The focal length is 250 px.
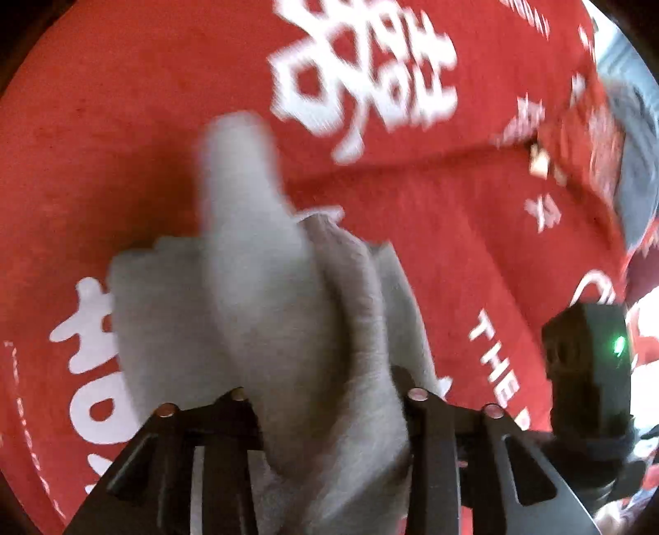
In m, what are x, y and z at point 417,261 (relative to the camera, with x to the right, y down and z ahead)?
(0.086, -0.019, 0.239)

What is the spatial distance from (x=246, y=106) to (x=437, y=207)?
233 millimetres

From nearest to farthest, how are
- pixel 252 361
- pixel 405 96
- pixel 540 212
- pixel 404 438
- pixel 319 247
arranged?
pixel 404 438
pixel 252 361
pixel 319 247
pixel 405 96
pixel 540 212

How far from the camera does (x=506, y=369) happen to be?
20.8cm

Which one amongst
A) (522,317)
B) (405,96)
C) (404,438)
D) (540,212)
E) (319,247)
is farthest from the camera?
(540,212)

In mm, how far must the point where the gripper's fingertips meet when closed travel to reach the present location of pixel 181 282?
141

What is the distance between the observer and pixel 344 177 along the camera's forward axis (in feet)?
0.787

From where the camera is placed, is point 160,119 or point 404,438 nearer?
point 404,438

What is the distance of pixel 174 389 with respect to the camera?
155 millimetres

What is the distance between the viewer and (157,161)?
123 mm

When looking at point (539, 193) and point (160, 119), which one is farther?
point (539, 193)

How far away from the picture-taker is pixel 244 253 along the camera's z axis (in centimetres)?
9.6

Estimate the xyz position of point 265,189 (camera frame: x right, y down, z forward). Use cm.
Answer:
(-2.9, -4.0, 10.5)

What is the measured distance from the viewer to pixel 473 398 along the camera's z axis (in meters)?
0.192

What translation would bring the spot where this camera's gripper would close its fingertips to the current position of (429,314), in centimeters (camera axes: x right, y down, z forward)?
(9.2, -0.4, 8.9)

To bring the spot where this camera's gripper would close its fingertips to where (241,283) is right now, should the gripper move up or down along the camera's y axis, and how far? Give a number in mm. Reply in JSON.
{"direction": "up", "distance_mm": 34}

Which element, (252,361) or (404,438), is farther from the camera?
(252,361)

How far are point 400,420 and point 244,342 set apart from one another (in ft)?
0.204

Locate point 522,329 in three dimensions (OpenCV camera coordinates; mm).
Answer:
(229, 57, 234)

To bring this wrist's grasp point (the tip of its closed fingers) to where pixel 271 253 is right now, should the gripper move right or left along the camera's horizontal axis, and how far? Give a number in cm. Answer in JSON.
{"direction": "left", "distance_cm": 2.4}

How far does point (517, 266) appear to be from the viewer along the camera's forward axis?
0.269 metres

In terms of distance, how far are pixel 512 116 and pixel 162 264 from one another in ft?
1.559

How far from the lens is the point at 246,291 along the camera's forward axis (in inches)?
3.72

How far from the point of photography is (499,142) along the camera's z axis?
308 mm

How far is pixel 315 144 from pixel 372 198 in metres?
0.098

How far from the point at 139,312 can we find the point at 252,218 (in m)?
0.159

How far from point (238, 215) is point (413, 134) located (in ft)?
0.679
